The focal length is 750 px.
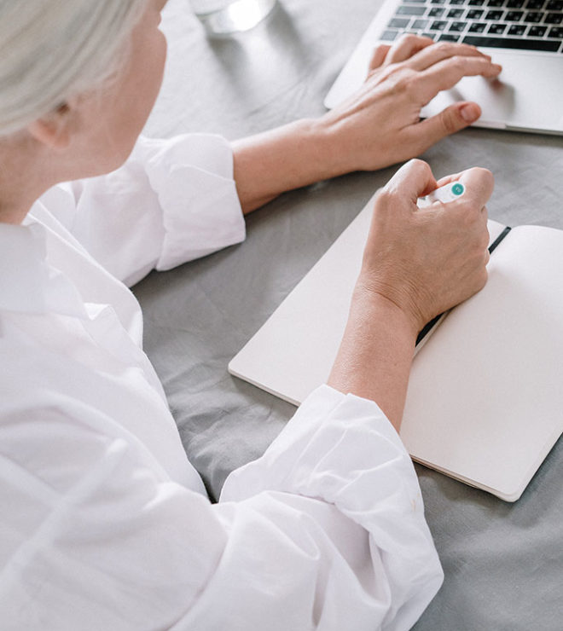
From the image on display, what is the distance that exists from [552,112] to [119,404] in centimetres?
55

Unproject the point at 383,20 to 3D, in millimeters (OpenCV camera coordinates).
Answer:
(136, -392, 997)

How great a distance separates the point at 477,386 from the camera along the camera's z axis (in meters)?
0.60

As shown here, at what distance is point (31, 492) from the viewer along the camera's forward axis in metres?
0.46

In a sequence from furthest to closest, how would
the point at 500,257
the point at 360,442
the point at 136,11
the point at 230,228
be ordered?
the point at 230,228
the point at 500,257
the point at 360,442
the point at 136,11

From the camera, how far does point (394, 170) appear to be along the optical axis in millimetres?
833

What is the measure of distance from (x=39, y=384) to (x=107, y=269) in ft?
1.16

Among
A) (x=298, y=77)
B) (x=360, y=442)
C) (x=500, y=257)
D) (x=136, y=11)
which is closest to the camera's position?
(x=136, y=11)

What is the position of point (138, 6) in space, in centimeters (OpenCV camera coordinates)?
(-9, -19, 47)

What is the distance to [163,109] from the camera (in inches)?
41.0

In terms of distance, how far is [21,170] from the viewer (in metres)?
0.54

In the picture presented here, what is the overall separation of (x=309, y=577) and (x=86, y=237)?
51 cm

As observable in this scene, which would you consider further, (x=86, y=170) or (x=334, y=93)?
(x=334, y=93)

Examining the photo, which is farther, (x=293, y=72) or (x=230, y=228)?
(x=293, y=72)

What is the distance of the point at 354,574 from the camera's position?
1.75 ft

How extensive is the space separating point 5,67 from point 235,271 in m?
0.41

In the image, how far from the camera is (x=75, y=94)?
47 centimetres

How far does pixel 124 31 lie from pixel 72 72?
5cm

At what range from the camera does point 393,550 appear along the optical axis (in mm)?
525

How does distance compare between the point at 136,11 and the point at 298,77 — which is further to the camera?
the point at 298,77

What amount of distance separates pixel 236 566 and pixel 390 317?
0.26 metres

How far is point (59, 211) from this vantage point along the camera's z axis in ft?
2.79

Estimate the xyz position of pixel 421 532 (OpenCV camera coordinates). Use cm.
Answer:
(10, 15, 52)
